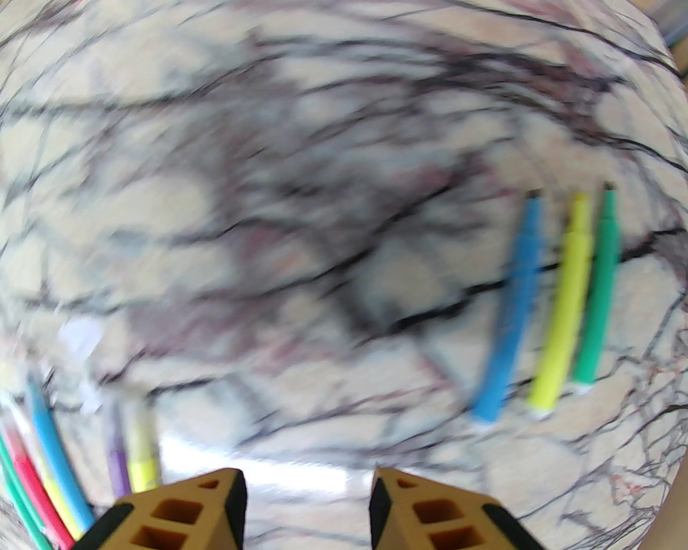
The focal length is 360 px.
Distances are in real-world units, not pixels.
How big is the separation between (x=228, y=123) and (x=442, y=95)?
113mm

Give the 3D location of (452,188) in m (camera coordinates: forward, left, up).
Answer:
(0.161, -0.069, 0.044)

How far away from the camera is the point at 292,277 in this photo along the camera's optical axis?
0.543 ft

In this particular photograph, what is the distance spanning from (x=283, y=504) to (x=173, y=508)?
0.403ft

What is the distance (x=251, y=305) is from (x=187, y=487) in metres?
0.102

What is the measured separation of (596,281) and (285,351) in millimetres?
172

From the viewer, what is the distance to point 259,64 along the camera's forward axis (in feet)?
0.551

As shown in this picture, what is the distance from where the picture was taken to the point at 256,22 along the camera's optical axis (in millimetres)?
169

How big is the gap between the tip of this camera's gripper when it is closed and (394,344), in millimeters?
84

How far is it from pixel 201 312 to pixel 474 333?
132 mm

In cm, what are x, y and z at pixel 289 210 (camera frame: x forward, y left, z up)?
(16.6, 0.9, 3.2)

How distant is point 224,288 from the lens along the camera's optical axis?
16.8 cm

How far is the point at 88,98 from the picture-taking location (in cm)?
17.5

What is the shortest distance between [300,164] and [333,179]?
17mm

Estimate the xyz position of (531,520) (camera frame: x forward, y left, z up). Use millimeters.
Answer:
(155, -145, -158)

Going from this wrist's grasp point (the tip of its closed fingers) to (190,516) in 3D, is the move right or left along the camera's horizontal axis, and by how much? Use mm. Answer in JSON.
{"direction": "left", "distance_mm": 30}

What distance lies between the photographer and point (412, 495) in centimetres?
6.7

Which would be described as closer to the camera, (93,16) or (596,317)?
(596,317)

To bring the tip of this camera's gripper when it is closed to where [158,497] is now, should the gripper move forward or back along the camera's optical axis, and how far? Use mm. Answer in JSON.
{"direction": "back", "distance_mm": 24}

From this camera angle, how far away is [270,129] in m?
0.167

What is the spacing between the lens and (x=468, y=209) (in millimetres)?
161

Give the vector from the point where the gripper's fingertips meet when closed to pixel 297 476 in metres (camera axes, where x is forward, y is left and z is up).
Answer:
(0.075, 0.008, -0.053)

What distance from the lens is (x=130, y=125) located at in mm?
172
